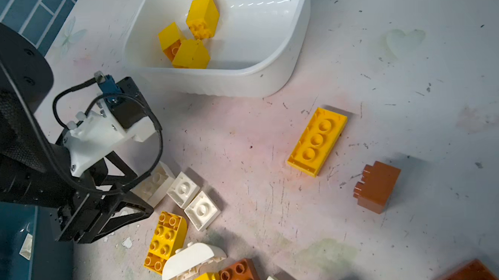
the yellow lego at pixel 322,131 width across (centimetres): 3.1
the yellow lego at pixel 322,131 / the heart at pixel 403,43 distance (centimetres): 12.2
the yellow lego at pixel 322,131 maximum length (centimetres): 6.7
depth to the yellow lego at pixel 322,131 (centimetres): 25.9
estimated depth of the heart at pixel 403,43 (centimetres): 26.4
